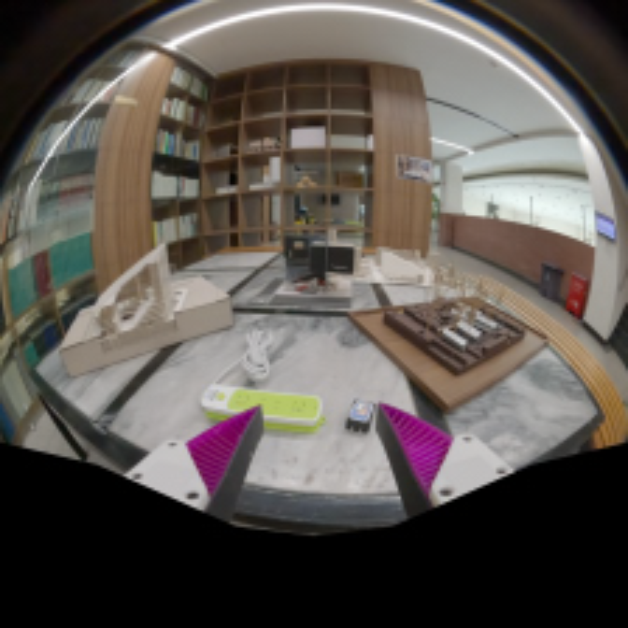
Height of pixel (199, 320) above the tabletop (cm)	5
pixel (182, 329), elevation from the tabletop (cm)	3
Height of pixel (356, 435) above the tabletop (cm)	0
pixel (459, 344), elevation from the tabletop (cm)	4
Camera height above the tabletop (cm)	30
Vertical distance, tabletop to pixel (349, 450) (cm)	0
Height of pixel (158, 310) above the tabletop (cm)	10
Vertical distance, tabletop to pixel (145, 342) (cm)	3
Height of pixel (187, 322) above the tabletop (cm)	5
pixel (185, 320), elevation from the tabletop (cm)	6
